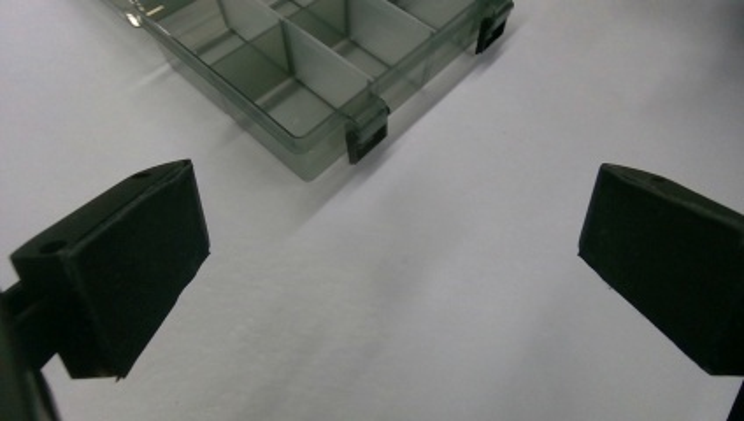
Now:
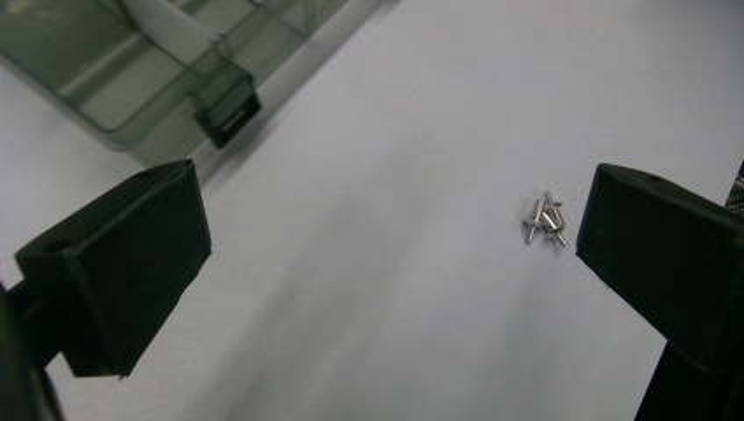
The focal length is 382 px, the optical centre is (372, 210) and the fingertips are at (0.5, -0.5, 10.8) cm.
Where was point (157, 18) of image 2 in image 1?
[319, 65]
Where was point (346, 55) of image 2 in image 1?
[450, 102]
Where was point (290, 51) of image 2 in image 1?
[407, 97]
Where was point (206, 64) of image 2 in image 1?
[362, 97]
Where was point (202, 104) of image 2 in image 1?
[356, 125]
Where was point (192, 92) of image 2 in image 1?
[350, 116]
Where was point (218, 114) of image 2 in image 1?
[363, 135]
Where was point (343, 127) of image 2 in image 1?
[448, 156]
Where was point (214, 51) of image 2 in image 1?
[368, 89]
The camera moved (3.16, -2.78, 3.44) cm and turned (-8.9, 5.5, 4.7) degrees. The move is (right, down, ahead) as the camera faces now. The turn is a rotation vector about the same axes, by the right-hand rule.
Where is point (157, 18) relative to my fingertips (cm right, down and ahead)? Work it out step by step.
Match in image 1: (319, 65)
Lens distortion: small
Without the rotation = (319, 65) rotated by (8.9, -5.5, -4.7) degrees = (260, -5)
Parallax in x = 260 - 157 = 103 px
Pixels from centre = 260 - 372 = -112 px
Depth = (focal length · move right - pixels from centre · move ahead) / parallax = (382 · 3.16 - (-112) · 3.44) / 103 = (1207.12 - (-385.28)) / 103 = 1592.4 / 103 = 15.5 cm
Right of the camera = (x - centre x) · depth / focal length = (157 - 372) · 15.5 / 382 = -8.7 cm
Down from the camera = (y - centre y) · depth / focal length = (18 - 210) · 15.5 / 382 = -7.8 cm
Offset = (right, down, depth) - fingertips = (-8.7, -7.8, 15.5) - (0.5, -0.5, 10.8) = (-9.2, -7.3, 4.7) cm
Between the fingers? no
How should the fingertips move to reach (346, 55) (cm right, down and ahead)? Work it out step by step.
Match in image 1: (450, 102)
Lens distortion: small
Without the rotation = (450, 102) rotated by (8.9, -5.5, -4.7) degrees = (404, 32)
Parallax in x = 404 - 346 = 58 px
Pixels from centre = 404 - 372 = 32 px
Depth = (focal length · move right - pixels from centre · move ahead) / parallax = (382 · 3.16 - 32 · 3.44) / 58 = (1207.12 - 110.08) / 58 = 1097.04 / 58 = 18.9 cm
Right of the camera = (x - centre x) · depth / focal length = (346 - 372) · 18.9 / 382 = -1.3 cm
Down from the camera = (y - centre y) · depth / focal length = (55 - 210) · 18.9 / 382 = -7.7 cm
Offset = (right, down, depth) - fingertips = (-1.3, -7.7, 18.9) - (0.5, -0.5, 10.8) = (-1.8, -7.2, 8.1) cm
Between the fingers? no
